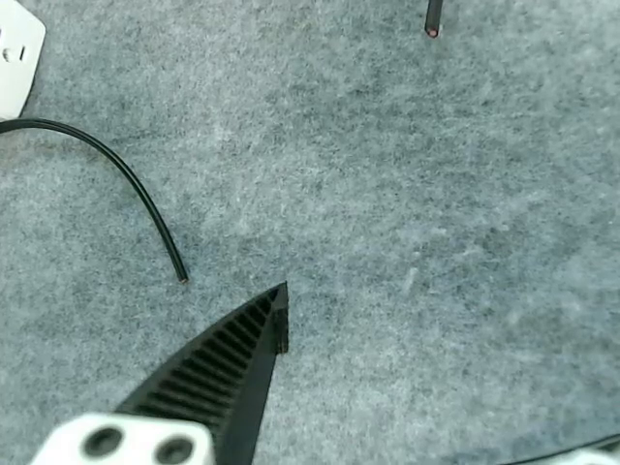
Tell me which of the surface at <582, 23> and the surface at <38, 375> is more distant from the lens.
The surface at <38, 375>.
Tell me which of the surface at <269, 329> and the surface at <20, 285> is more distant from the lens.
The surface at <20, 285>.
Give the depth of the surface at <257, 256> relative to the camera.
Roughly 6.5 inches.
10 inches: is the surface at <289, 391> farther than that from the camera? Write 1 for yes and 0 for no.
0
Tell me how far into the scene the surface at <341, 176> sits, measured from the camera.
Roughly 6.3 inches.
